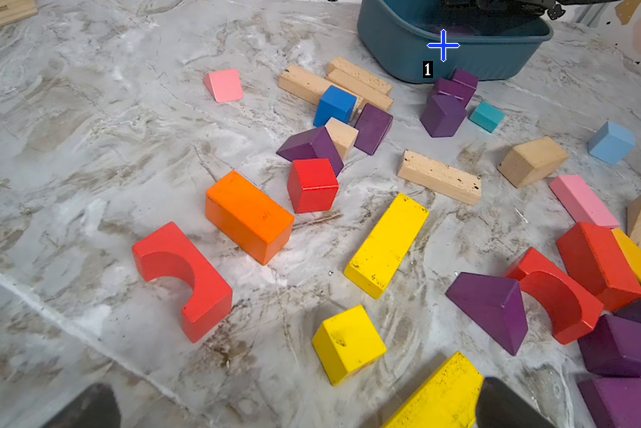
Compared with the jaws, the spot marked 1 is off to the right.
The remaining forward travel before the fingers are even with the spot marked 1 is 36.9 cm.
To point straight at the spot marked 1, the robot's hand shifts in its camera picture up.
